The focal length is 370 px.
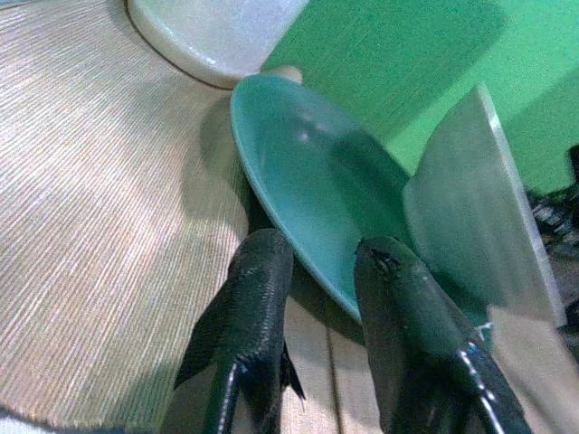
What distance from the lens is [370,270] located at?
0.265 feet

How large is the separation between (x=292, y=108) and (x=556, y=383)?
0.375 m

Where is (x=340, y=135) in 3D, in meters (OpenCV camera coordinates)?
(0.041, -0.070, 0.319)

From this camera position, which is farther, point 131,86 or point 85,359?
point 131,86

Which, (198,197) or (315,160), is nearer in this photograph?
(198,197)

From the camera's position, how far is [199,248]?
6.32 inches

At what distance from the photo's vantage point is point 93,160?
152 millimetres

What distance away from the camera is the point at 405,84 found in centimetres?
37.4

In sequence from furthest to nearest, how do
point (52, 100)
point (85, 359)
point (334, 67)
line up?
point (334, 67) → point (52, 100) → point (85, 359)

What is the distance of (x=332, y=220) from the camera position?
250 mm

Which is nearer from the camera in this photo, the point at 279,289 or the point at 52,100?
the point at 279,289

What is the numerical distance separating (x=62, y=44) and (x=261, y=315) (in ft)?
0.611

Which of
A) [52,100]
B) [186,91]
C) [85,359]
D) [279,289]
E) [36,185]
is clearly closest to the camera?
[279,289]

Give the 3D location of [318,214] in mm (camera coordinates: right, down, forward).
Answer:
(17, -1, 241)

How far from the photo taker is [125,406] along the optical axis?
4.18 inches

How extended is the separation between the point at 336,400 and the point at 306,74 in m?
0.293

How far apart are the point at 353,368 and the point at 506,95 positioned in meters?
0.357

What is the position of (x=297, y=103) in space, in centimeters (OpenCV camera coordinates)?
(0.3, -8.6, 27.9)

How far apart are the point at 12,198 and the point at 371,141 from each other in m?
0.285

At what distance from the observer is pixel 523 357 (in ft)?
1.175

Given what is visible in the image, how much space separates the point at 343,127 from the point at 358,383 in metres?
0.216

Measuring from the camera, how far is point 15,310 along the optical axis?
10.3cm

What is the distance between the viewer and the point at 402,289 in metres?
0.070
